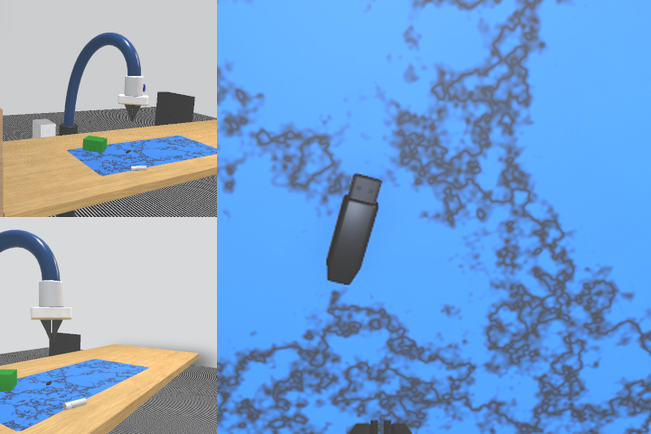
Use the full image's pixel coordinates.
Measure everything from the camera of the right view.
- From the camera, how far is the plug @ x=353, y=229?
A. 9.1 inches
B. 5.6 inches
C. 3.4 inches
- A.
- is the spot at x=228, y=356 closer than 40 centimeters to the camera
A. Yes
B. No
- A.
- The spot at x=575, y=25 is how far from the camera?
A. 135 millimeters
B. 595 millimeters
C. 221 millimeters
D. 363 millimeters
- C.
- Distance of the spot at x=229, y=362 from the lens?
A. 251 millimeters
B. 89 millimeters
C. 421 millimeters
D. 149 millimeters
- A.
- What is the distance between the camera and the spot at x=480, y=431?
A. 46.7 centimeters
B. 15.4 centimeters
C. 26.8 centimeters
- C.
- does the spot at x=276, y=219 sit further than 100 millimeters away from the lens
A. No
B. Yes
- B.
